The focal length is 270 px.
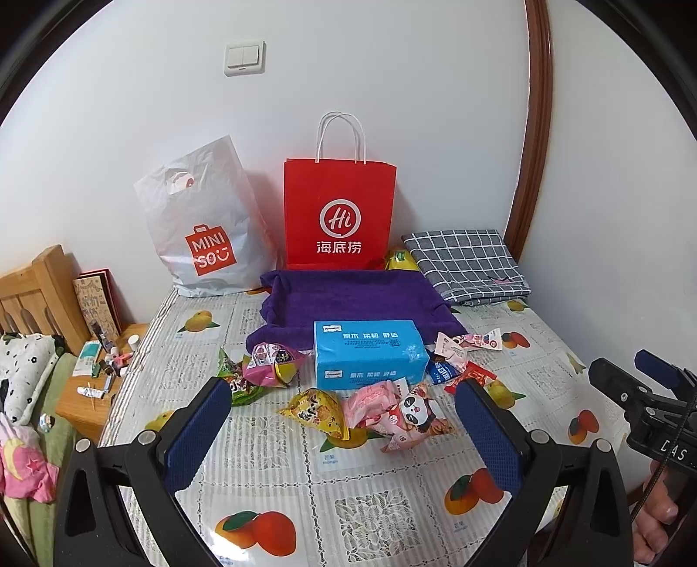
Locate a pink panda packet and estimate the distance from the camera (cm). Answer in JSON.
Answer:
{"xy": [409, 418], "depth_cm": 26.8}

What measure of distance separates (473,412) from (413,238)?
0.621 metres

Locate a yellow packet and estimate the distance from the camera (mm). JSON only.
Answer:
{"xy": [317, 412], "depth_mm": 284}

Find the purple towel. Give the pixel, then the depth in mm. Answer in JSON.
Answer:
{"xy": [353, 299], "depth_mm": 554}

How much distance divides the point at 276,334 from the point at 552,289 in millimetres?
758

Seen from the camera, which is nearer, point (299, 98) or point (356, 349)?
point (356, 349)

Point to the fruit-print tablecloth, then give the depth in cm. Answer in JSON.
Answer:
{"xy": [304, 501], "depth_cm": 22.3}

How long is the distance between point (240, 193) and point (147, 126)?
34.7 cm

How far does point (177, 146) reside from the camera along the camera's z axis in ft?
1.482

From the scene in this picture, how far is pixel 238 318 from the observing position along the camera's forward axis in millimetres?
478

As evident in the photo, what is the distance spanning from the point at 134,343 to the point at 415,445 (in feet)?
2.177

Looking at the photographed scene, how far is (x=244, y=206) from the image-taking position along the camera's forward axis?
0.456 meters

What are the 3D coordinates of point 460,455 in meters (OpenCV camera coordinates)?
(0.146, 0.190, 0.270)

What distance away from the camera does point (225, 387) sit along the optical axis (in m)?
0.099

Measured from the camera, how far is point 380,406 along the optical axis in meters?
0.293

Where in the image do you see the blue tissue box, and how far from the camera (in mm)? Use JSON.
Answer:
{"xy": [368, 359], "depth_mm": 340}

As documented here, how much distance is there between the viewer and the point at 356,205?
51.9 centimetres

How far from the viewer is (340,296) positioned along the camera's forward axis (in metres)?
0.558

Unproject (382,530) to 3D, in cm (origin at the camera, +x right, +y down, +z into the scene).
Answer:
(4.0, 23.1, 19.7)

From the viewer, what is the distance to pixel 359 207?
52.2cm

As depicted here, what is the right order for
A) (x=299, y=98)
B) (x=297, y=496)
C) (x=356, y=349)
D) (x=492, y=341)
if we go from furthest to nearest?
(x=299, y=98) > (x=492, y=341) > (x=356, y=349) > (x=297, y=496)

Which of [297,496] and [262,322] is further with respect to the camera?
[262,322]

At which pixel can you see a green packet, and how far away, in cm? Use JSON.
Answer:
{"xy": [237, 384], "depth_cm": 31.9}
